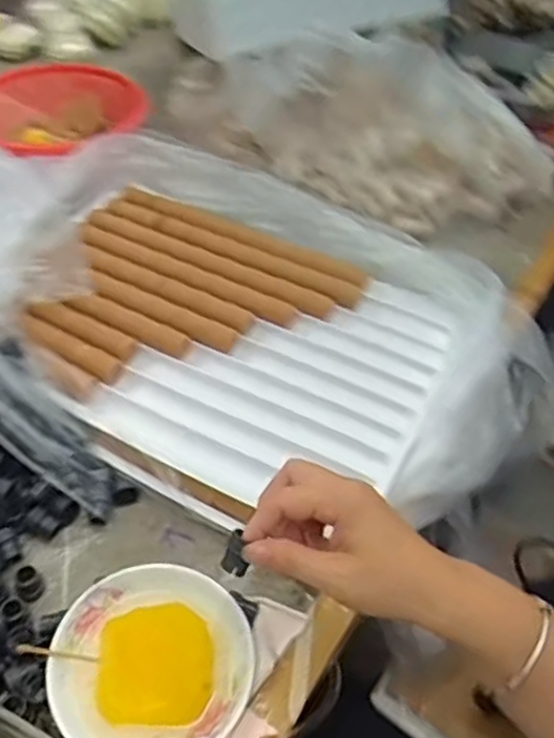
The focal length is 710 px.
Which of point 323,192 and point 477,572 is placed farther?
point 323,192

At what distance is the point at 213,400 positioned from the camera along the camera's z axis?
0.627 metres

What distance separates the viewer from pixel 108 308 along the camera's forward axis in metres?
0.684

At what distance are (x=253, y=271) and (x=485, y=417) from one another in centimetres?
27.0

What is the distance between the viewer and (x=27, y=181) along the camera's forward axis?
691 mm

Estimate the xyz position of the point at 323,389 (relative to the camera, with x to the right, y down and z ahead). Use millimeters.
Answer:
(41, 18, 646)

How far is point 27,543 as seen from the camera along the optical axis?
57.0 centimetres

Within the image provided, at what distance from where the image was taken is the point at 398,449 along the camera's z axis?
60.1cm

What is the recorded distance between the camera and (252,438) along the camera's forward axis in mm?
602

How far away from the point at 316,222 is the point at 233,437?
294 millimetres

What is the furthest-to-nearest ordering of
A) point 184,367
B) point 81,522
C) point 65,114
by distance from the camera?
point 65,114 > point 184,367 > point 81,522

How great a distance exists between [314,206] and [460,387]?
0.892ft

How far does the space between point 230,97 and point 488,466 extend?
55.5 cm

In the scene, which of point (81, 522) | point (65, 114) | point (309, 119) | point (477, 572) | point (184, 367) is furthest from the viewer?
point (65, 114)

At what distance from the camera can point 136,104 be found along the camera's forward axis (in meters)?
0.945

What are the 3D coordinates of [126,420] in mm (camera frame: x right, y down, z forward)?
(-130, 44, 608)

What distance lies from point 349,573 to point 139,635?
169mm

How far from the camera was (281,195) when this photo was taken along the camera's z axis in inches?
30.84

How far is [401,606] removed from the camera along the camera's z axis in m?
0.403

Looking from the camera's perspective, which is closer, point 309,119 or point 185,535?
point 185,535

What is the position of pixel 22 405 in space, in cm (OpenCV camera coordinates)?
(-21.0, 3.0, 58.0)

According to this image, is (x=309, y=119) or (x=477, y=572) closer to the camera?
(x=477, y=572)

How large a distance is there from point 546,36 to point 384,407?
1.023m
